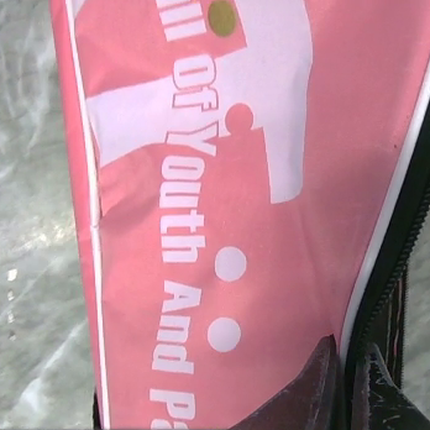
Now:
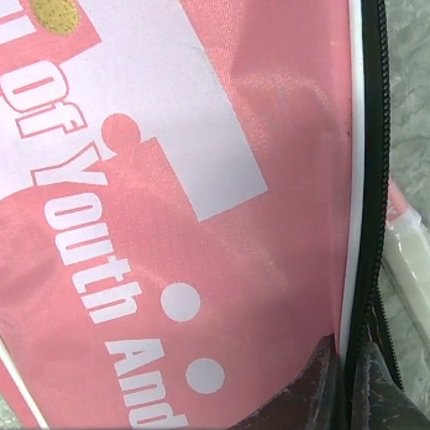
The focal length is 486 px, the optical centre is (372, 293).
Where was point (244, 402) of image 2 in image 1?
out of view
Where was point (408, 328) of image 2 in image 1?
out of view
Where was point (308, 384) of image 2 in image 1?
on the gripper
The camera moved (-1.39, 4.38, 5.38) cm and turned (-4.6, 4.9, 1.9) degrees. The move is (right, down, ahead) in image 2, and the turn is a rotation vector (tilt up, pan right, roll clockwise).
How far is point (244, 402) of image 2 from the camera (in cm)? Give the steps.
Same point in image 1: out of view, so can't triangulate
Estimated depth ≈ 17.5 cm
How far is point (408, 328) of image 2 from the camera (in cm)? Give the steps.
Same point in image 1: out of view, so can't triangulate
Estimated depth ≈ 25.7 cm
